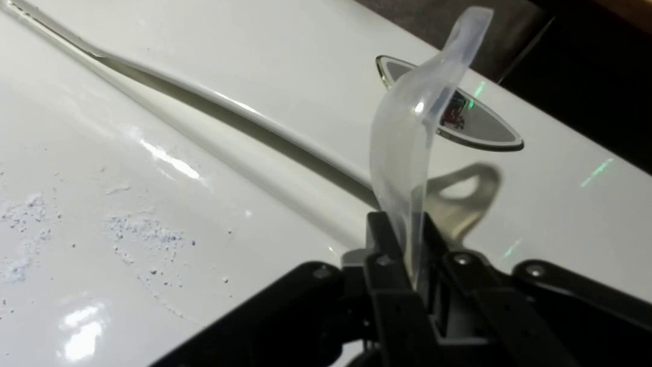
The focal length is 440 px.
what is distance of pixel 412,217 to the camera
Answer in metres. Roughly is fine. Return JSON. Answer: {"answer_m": 0.16}
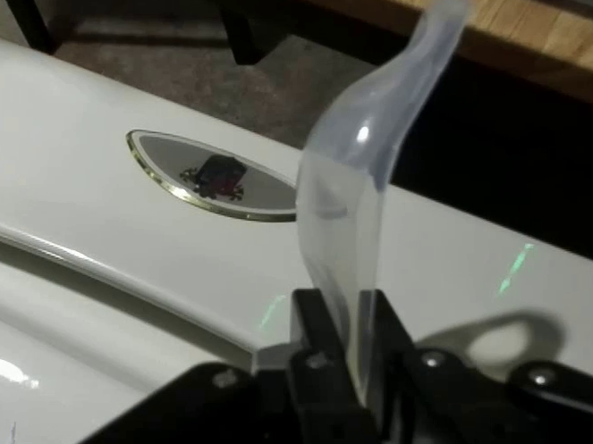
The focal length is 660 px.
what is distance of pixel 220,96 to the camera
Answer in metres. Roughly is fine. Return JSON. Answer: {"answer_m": 1.26}
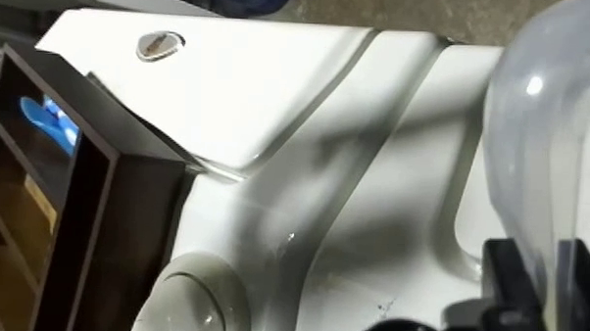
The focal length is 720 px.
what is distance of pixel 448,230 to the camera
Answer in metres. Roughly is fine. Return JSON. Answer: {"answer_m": 0.35}
